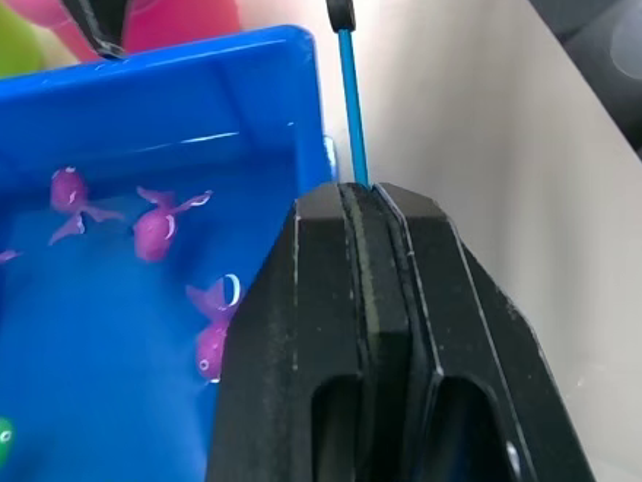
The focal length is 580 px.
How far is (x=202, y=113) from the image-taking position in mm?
241

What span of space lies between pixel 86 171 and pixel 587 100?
242 mm

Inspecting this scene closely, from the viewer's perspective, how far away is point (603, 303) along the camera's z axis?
0.767 ft

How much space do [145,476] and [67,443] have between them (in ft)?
0.117

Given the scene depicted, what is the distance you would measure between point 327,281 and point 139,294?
198mm

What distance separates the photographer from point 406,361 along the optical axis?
61 millimetres

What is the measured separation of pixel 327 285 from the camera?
0.208 ft

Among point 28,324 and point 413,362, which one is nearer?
point 413,362

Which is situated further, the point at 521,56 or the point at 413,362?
the point at 521,56

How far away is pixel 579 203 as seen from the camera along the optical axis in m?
0.254

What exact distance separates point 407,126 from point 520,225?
0.244 feet

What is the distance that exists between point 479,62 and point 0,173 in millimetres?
241

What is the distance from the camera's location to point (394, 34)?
12.33 inches

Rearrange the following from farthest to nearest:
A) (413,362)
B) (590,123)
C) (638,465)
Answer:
1. (590,123)
2. (638,465)
3. (413,362)

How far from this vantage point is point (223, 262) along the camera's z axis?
24.5cm

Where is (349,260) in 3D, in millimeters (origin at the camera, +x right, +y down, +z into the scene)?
(3, 2, 67)

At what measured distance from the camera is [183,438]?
21.8 centimetres

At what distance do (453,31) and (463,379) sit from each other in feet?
0.946

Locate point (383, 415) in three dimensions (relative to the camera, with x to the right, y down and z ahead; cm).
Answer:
(0.7, 1.9, 6.2)

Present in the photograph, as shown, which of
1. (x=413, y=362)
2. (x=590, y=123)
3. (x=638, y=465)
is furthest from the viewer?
(x=590, y=123)

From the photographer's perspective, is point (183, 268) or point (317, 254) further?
point (183, 268)

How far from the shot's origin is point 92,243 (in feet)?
0.852

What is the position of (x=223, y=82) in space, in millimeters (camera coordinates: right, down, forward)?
(-39, -63, 228)
